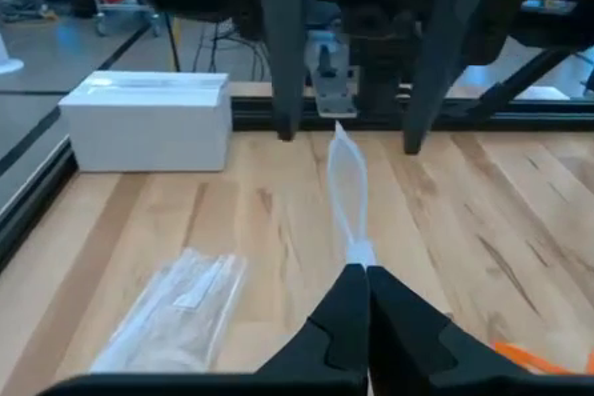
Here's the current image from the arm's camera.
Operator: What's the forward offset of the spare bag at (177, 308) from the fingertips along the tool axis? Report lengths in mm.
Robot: Estimated 184 mm.
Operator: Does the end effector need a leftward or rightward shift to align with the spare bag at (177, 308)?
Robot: I'd say left.
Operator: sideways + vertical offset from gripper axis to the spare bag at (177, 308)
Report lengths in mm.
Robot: Go 125 mm left and 123 mm down.
